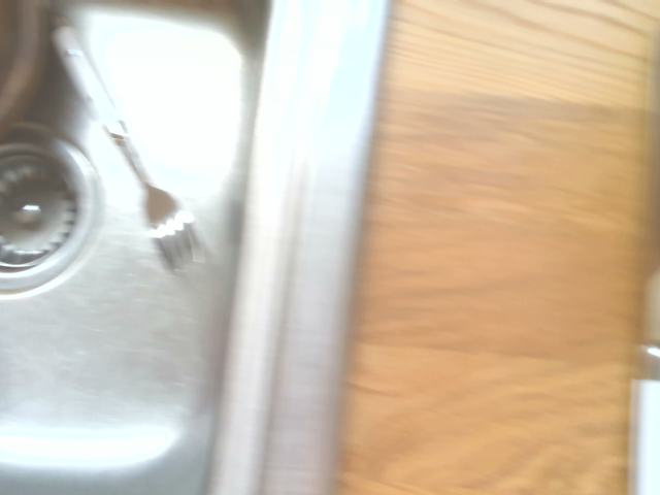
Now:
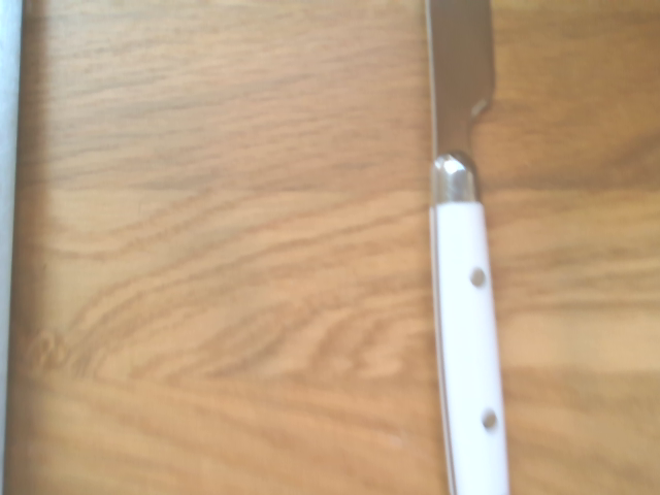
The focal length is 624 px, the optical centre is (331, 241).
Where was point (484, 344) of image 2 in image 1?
out of view
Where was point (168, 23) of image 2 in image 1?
[449, 229]
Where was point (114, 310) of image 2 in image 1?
[401, 434]
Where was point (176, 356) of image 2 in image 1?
[442, 470]
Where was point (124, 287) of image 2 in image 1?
[408, 417]
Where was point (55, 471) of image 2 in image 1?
out of view
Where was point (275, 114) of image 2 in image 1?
[522, 300]
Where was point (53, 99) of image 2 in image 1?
[366, 279]
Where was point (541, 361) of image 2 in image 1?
out of view
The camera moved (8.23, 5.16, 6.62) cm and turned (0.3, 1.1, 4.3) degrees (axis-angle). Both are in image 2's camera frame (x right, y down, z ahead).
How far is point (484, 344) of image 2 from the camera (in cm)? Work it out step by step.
Same point in image 1: out of view, so can't triangulate
Depth ~ 15.4 cm
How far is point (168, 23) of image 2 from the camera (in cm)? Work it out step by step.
Same point in image 1: (449, 229)
Lens distortion: small
Without the rotation = (449, 229) rotated by (-0.3, -1.1, -4.3) degrees = (436, 224)
Disparity in x = 436 - 168 = 268 px
Pixels from centre = 436 - 331 = 105 px
Depth = (focal length * move right - pixels from centre * move ahead) / disparity = (624 * 8.23 - 105 * 6.62) / 268 = (5135.52 - 695.1) / 268 = 4440.42 / 268 = 16.6 cm
